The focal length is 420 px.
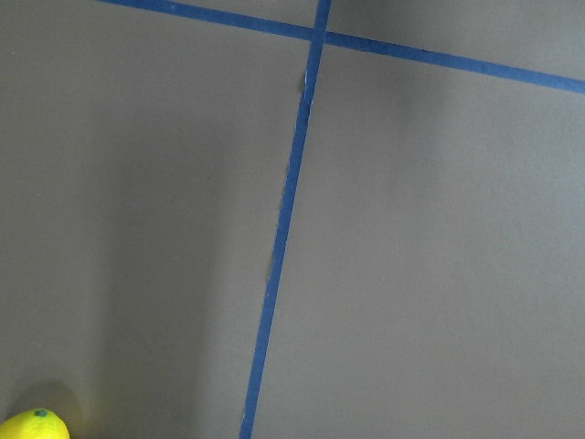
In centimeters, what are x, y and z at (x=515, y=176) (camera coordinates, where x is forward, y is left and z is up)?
(34.9, -18.3, 3.4)

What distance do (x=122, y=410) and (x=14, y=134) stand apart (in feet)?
0.80

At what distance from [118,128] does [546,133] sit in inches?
13.77

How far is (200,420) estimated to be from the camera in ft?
1.17

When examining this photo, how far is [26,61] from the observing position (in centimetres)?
33.7

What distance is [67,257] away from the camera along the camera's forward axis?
34.7 centimetres

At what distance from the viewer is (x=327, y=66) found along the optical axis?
0.34m

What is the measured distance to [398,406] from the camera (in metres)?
0.36

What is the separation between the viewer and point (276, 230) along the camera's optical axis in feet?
1.14

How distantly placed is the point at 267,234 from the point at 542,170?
0.767 feet

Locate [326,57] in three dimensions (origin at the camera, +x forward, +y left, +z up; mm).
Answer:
(341, -27, 130)

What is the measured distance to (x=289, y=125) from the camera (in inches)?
13.52

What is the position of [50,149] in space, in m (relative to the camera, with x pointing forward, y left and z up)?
(0.341, 0.197, 0.055)

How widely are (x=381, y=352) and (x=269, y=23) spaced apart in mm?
286

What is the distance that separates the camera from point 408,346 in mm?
356

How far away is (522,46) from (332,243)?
0.22 m

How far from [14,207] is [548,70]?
45.1 centimetres

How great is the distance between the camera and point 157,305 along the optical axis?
35.1 centimetres
